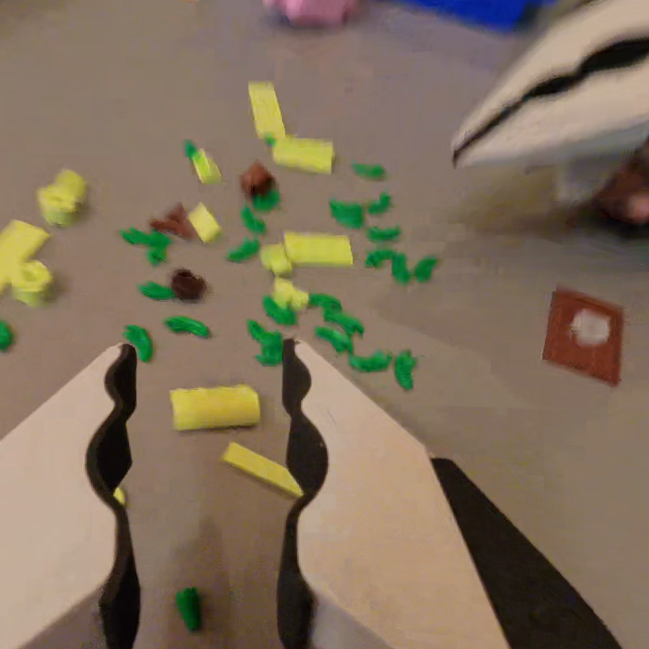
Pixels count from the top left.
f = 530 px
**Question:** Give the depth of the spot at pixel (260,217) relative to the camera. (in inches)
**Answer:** About 10.9 in

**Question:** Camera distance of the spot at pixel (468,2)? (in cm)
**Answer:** About 47.0 cm

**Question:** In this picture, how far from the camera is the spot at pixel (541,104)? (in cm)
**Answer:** About 23.2 cm

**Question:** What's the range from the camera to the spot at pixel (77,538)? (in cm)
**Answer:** About 6.8 cm

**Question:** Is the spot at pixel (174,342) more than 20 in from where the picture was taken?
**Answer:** No

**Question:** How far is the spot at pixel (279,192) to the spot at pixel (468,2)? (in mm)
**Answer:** About 273 mm

